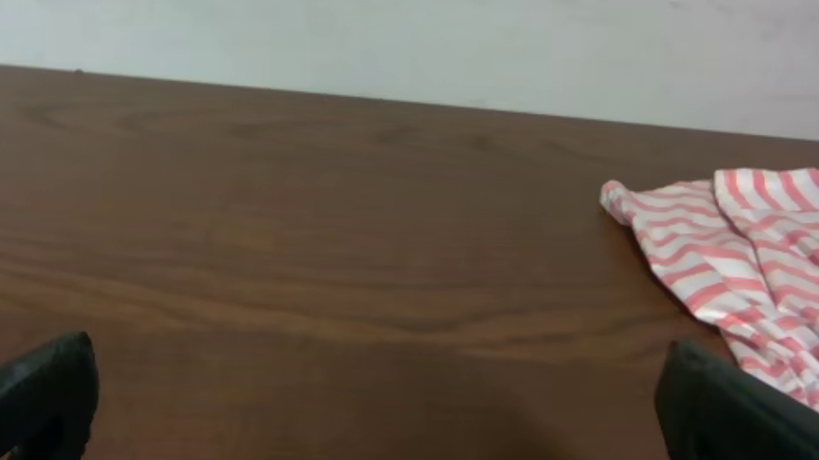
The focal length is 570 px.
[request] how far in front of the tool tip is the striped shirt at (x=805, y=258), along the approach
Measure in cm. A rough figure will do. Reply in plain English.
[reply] The approach-axis offset between the TCP and the striped shirt at (x=805, y=258) is 27 centimetres.
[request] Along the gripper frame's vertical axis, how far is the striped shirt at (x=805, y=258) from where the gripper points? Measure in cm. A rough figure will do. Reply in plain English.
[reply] The up/down move of the end effector in its own frame that lines it up with the striped shirt at (x=805, y=258) is 15 centimetres down.
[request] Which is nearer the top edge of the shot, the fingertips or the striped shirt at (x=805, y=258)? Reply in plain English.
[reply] The striped shirt at (x=805, y=258) is nearer the top of the shot than the fingertips.
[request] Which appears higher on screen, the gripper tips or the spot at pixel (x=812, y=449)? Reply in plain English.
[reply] The gripper tips are higher in the 2D image.
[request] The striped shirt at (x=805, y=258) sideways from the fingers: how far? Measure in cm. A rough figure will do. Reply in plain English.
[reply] The lateral shift required before the jaws line up with the striped shirt at (x=805, y=258) is 30 centimetres right.
